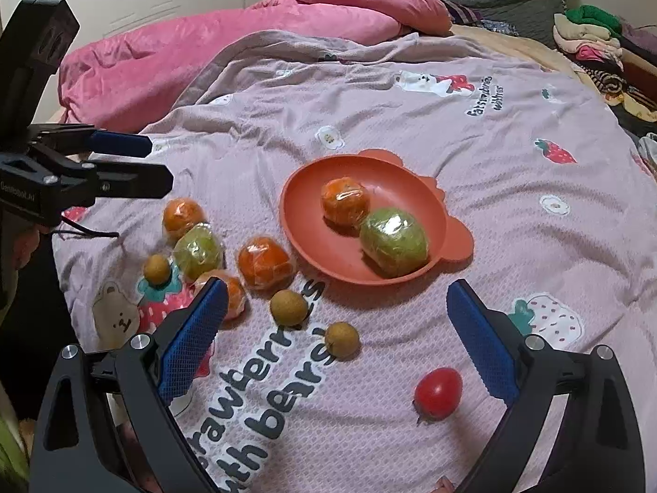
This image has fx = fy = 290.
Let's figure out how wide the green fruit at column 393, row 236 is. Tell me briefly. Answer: 4.2 cm or so.
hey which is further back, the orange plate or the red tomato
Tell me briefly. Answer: Looks like the orange plate.
